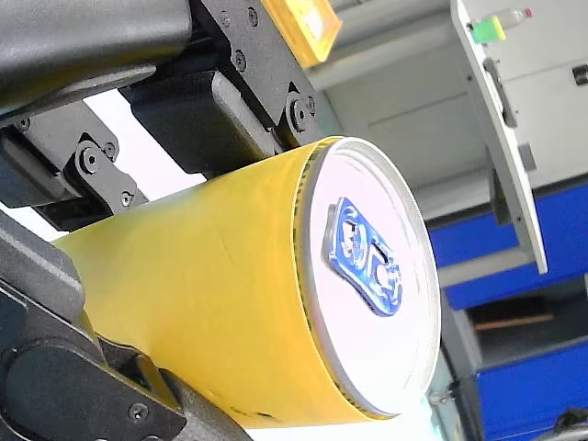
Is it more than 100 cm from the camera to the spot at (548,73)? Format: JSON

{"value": true}

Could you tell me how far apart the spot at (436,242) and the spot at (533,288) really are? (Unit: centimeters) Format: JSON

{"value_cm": 55.0}

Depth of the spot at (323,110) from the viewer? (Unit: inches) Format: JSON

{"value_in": 92.9}

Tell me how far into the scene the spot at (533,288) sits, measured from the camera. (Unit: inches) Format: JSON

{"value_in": 103.6}

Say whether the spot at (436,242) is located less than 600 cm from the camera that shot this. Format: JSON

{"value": true}

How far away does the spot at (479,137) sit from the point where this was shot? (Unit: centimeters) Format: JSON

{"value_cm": 231.0}

